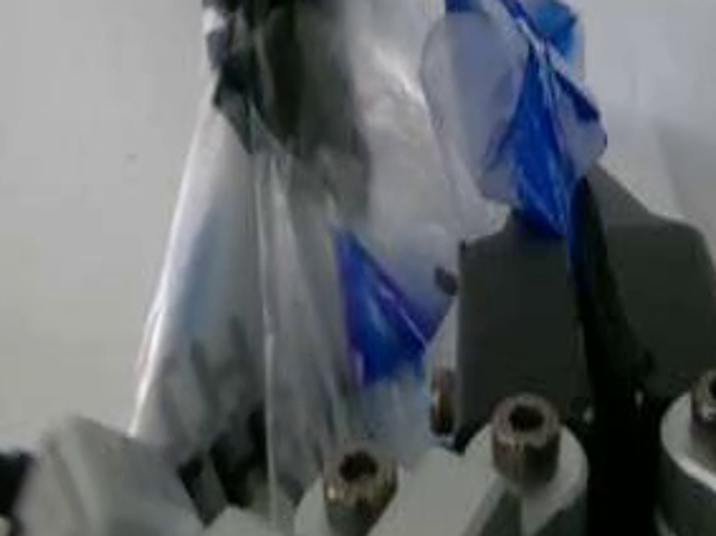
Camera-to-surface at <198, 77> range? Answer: roughly 393 mm
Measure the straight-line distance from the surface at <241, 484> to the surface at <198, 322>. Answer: roughly 56 mm
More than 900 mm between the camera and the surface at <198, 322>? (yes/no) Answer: no
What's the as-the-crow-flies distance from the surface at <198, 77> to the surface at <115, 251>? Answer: roughly 98 mm
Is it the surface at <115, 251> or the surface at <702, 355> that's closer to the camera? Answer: the surface at <702, 355>
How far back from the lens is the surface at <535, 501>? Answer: roughly 84 mm
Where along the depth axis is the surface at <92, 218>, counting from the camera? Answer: roughly 453 mm
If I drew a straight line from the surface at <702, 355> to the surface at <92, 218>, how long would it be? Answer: roughly 402 mm
